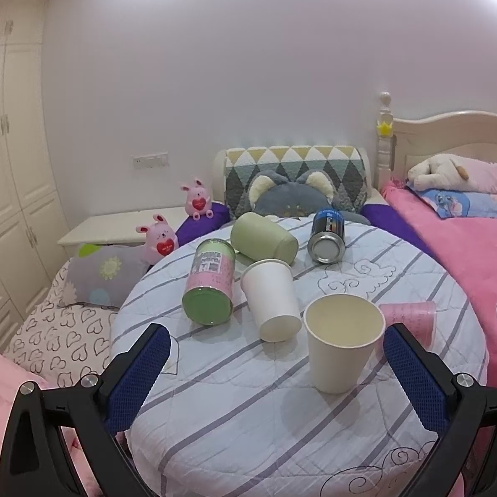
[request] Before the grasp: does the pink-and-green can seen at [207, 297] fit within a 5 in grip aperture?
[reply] yes
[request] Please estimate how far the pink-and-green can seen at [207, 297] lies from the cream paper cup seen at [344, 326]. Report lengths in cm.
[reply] 16.4 cm
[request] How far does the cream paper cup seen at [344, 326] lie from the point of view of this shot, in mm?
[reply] 241 mm
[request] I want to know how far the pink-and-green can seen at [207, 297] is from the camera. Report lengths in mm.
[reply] 304 mm
